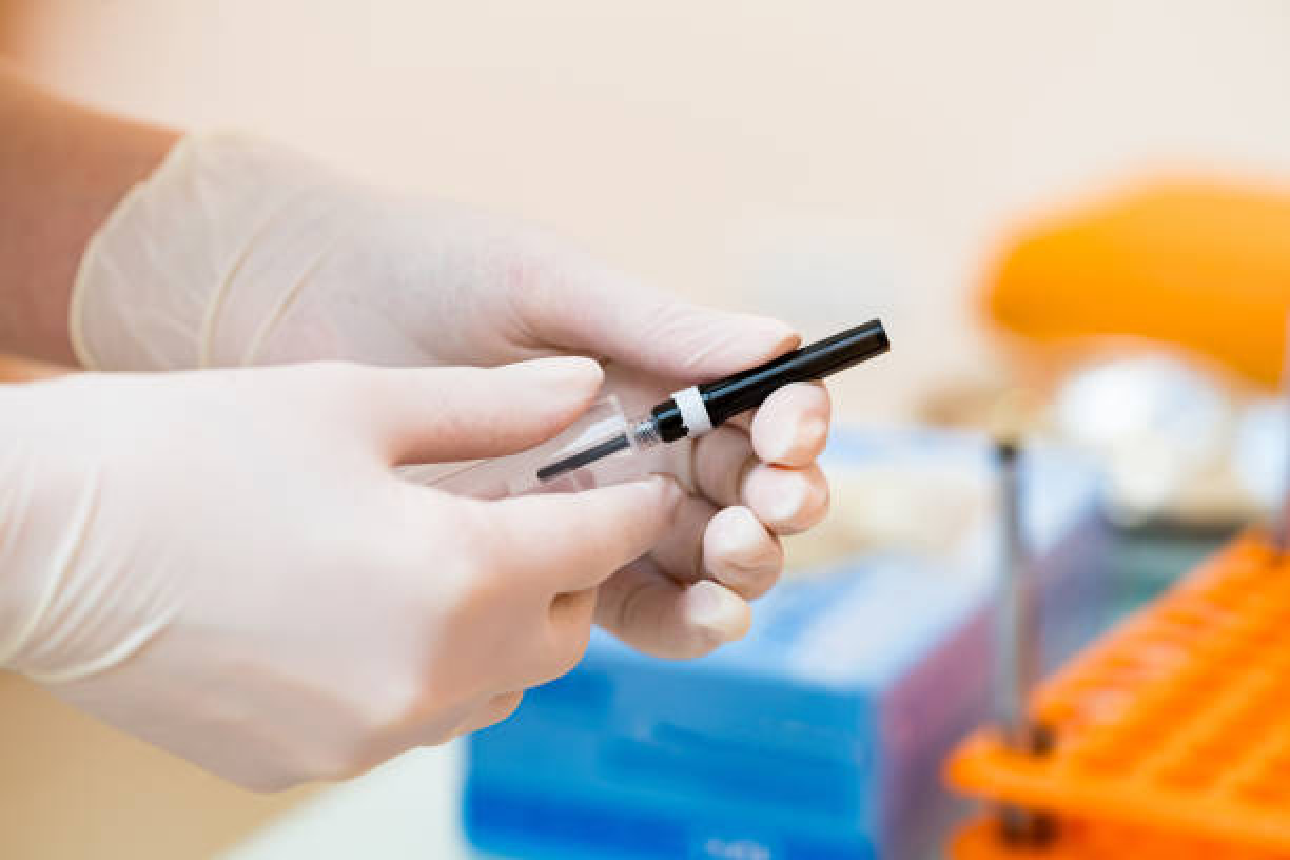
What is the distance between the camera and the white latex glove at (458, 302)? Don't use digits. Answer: forty-three centimetres
